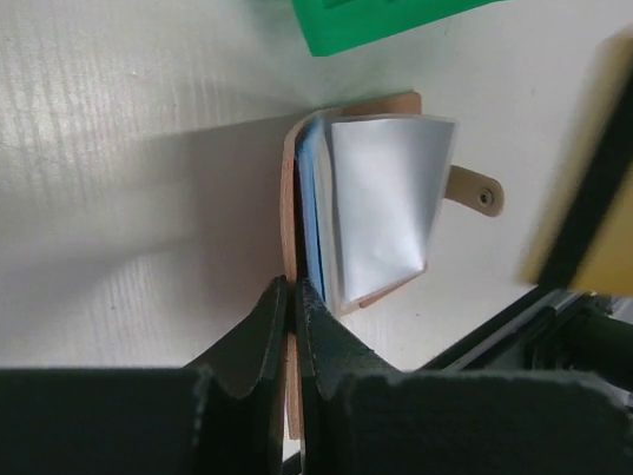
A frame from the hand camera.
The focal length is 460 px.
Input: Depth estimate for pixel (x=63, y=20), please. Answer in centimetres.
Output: Estimated at 13.0 centimetres.
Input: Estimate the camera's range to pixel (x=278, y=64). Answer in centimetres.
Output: About 18.5 centimetres.
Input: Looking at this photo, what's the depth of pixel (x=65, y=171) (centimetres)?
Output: Around 14.0 centimetres.
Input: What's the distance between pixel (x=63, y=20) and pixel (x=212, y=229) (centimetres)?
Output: Roughly 8.5 centimetres in a straight line.
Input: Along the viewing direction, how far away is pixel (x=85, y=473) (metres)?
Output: About 0.028 metres from the camera.
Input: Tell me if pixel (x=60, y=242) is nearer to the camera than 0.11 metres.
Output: No
